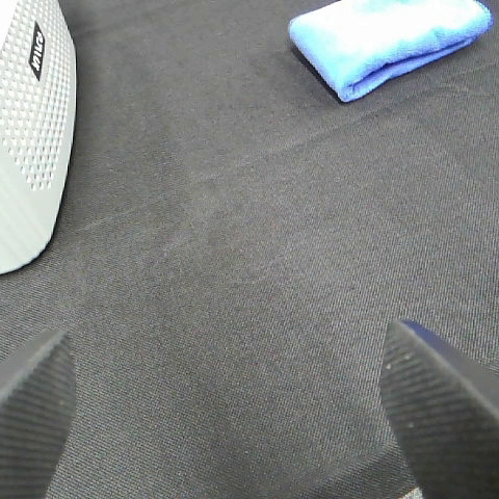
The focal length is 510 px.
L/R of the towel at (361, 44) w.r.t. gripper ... right
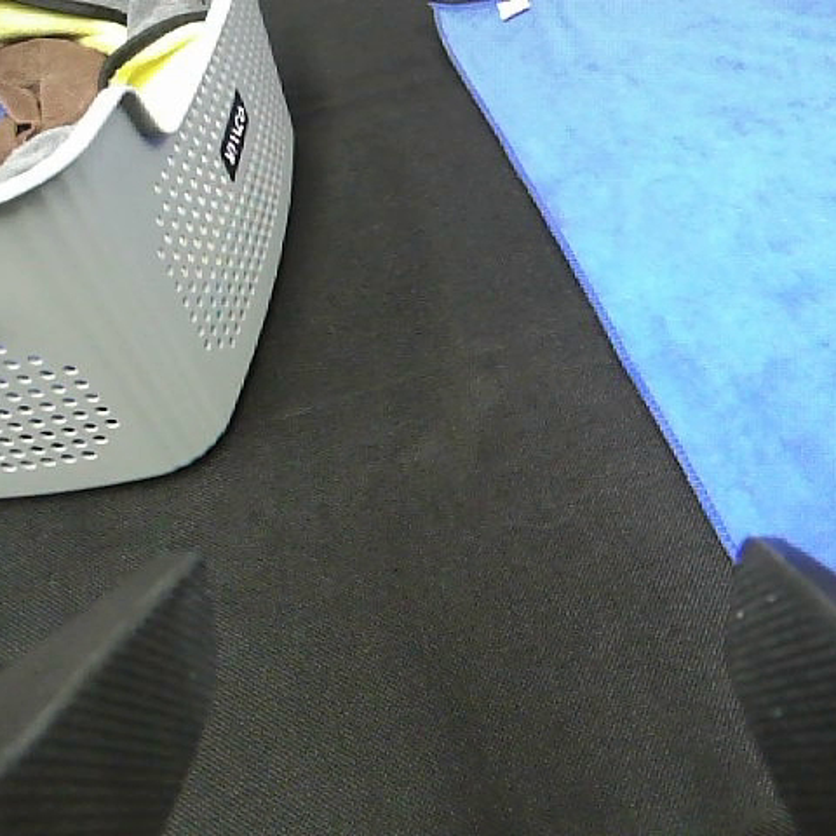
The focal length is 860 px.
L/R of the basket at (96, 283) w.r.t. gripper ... left
